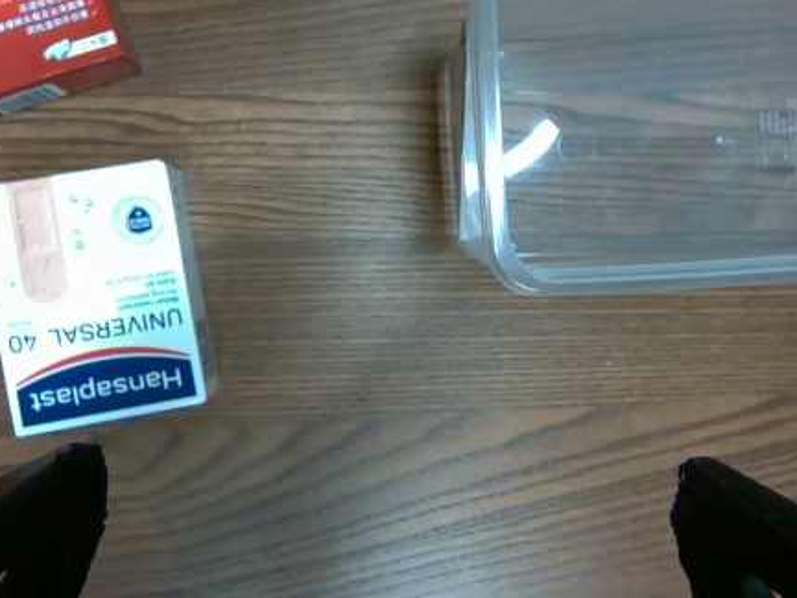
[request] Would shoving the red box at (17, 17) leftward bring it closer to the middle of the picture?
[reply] no
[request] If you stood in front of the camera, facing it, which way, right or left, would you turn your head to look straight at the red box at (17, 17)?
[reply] right
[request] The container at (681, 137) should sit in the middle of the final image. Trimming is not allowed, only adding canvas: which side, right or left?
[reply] right
